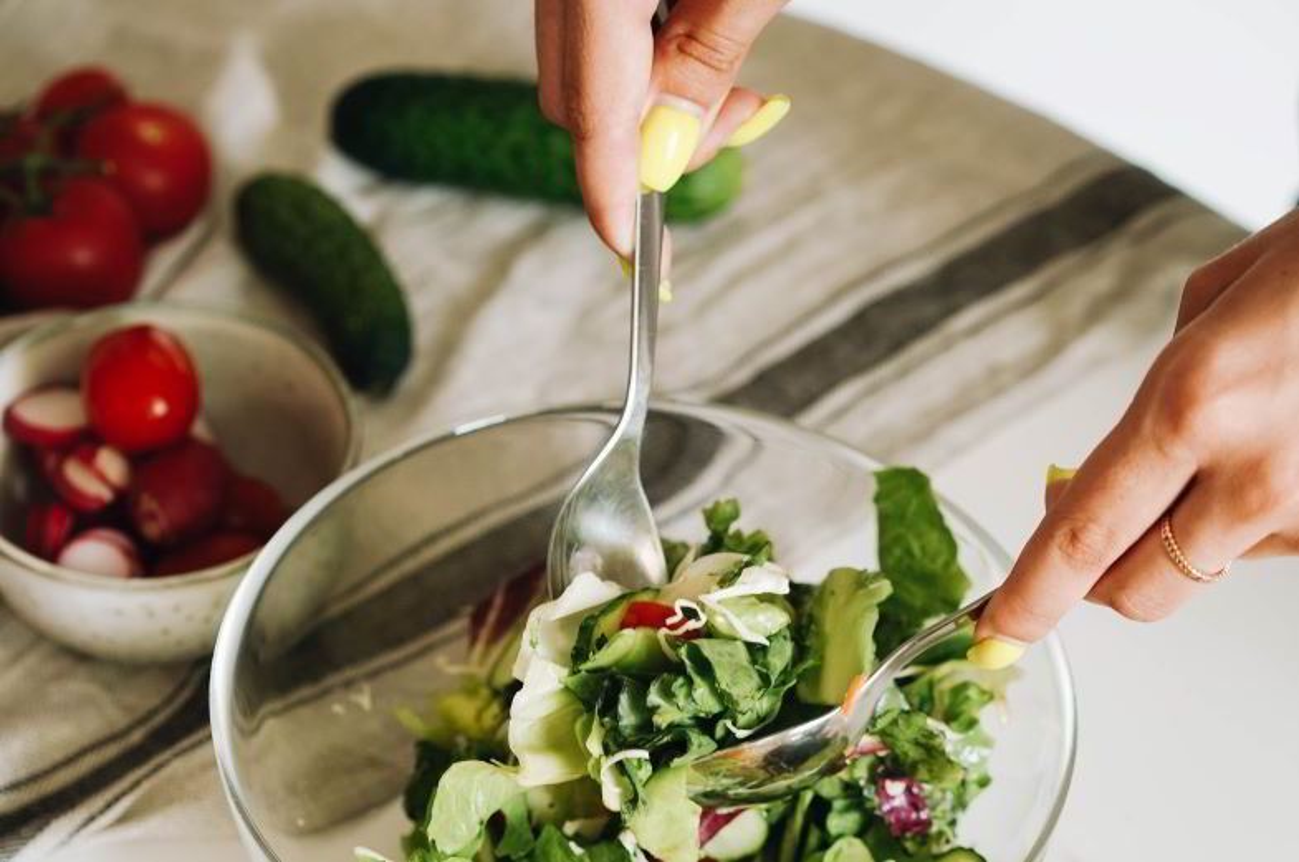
What is the depth value of the whole cucumber at x=488, y=141 in cm?
Answer: 84.7
Distance between the bowl rim at x=454, y=432 and the red tomato at x=153, y=162 please
Answer in cm.
Answer: 23.0
How far away from the viewer does the bowl rim at x=454, y=432 sit in cm?
Answer: 67.1
Estimate how far from the lens the salad serving spoon at x=613, y=477 is. Answer in cm.
Answer: 62.8
Which is the more faraway one, pixel x=601, y=98 or the red tomato at x=153, y=162?
Answer: red tomato at x=153, y=162
How far is pixel x=801, y=277 from me, looking through this camera in cm?
Answer: 83.2
Is pixel x=823, y=646 nearer than 90 cm to the camera or not? Answer yes or no.
Answer: yes
